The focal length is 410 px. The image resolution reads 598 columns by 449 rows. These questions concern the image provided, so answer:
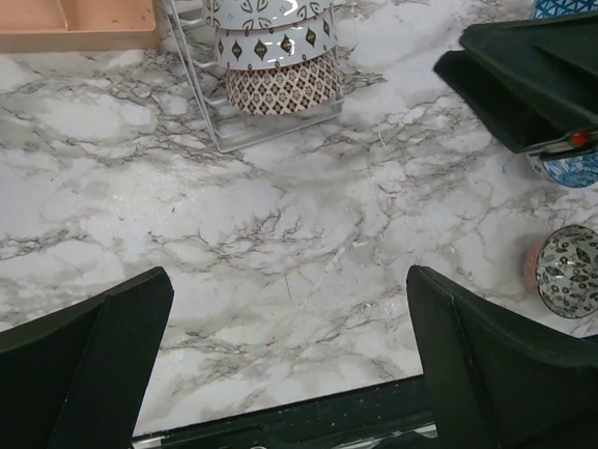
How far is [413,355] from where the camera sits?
51.2cm

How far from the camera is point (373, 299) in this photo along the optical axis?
1.646 feet

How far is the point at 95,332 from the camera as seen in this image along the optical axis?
0.321 ft

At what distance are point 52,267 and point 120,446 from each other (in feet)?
1.26

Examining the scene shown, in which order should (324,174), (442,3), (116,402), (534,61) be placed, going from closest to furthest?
(116,402) < (534,61) < (324,174) < (442,3)

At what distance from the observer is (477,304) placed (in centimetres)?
10.1

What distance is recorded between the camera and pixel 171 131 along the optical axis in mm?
457

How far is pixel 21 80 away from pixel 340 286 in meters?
0.41

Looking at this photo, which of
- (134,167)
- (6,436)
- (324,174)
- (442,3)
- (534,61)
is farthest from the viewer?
(442,3)

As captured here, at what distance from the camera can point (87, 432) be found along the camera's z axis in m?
0.10

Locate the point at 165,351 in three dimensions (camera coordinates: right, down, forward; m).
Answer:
(-0.148, 0.140, 0.453)

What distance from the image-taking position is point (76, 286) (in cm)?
43.6

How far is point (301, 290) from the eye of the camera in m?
0.48

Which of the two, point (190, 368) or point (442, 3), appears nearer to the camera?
point (190, 368)

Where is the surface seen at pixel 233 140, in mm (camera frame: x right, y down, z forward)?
(-75, -97, 470)

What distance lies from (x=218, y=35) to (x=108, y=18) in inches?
6.93

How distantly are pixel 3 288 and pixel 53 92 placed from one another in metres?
0.21

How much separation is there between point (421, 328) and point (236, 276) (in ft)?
1.17

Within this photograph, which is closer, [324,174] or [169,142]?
[169,142]

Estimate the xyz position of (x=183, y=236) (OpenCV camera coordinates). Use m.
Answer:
(-0.129, 0.014, 0.458)

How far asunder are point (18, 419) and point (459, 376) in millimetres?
93

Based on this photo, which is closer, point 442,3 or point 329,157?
point 329,157

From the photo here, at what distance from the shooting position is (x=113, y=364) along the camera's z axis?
4.20 inches
